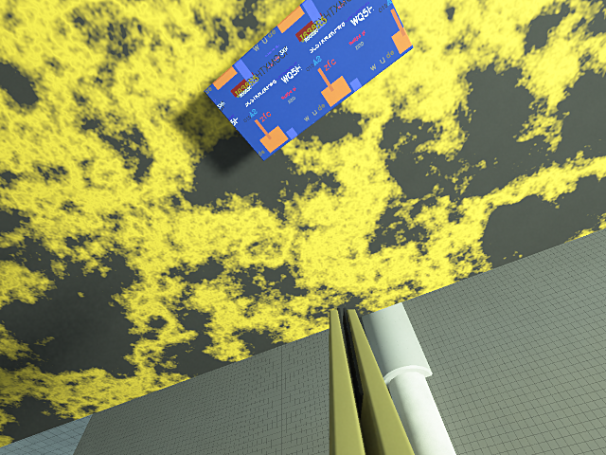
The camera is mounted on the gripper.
Q: Is the spot at (197, 196) nearer the camera than the spot at (440, 60) is? Reply YES or NO.
A: NO.
Q: What depth would a depth sensor at the camera report for the box at (308, 68)?
A: 24.0 centimeters.
Q: Find the depth of the spot at (471, 144).
A: 33.9 centimeters.
Q: Kindly provide the distance between the box at (308, 68) and the spot at (203, 124).
A: 12.7 centimeters.
Q: What distance is the spot at (84, 50) from the camera at?
A: 27.4 centimeters.
Q: Can you tell how far the spot at (150, 442) is from the camera?
A: 67.9 centimeters.
Q: How far is the spot at (203, 124) from me, looking through this camera?
A: 31.3 centimeters.
Q: Work out how far the spot at (150, 442) is from the spot at (84, 50).
A: 74.3 centimeters.
